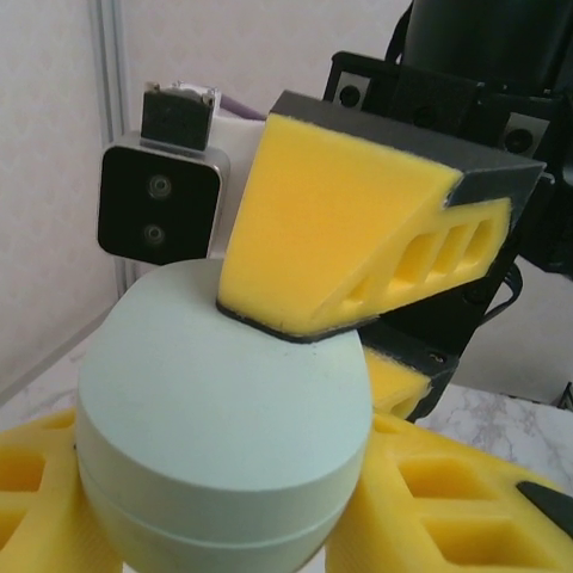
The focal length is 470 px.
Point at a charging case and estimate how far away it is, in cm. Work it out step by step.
Location: (223, 430)
Endpoints: (76, 416), (370, 416)
Size in pixels = 370 - 76 = 294 px
Actual size ≈ 3.7 cm
Distance from the camera = focal length * actual size / size in pixels = 470 * 3.7 / 294 = 5.9 cm
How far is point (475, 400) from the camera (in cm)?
63.0
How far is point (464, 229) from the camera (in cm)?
8.2
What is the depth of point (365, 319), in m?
0.074
